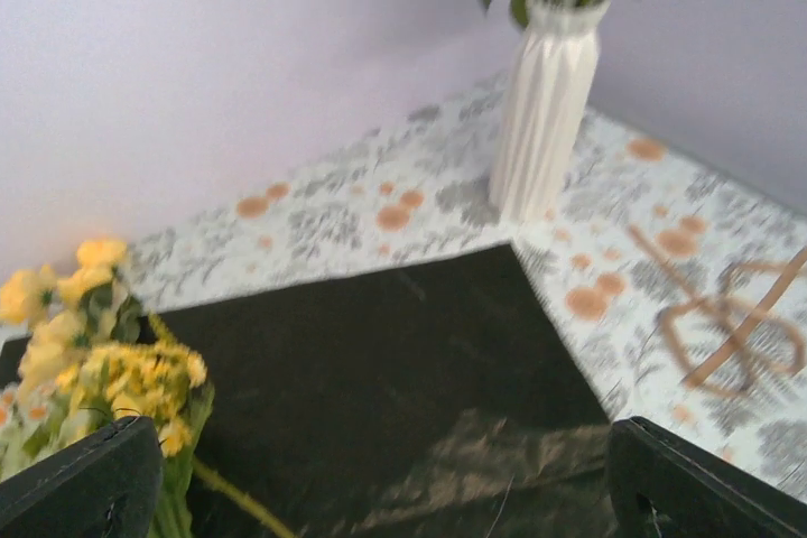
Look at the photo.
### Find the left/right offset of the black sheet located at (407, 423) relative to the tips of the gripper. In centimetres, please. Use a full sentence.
The lateral shift required before the jaws line up with the black sheet located at (407, 423) is 2.3 centimetres right.

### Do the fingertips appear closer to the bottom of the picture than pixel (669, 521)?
No.

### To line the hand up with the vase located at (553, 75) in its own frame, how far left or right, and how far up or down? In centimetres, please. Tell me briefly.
Move the gripper 15.5 centimetres right and 4.4 centimetres up.

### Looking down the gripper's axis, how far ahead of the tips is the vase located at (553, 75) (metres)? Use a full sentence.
Counting only the direction the gripper points, the vase located at (553, 75) is ahead of the jaw tips by 0.403 metres.

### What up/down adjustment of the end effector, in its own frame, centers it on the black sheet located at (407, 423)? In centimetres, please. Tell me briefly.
Go 23.2 centimetres down.

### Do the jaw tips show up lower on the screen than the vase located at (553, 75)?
Yes.

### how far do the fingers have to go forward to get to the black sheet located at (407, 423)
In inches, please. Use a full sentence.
Measured along the approach axis, the fingertips are short of the black sheet located at (407, 423) by 10.1 inches.

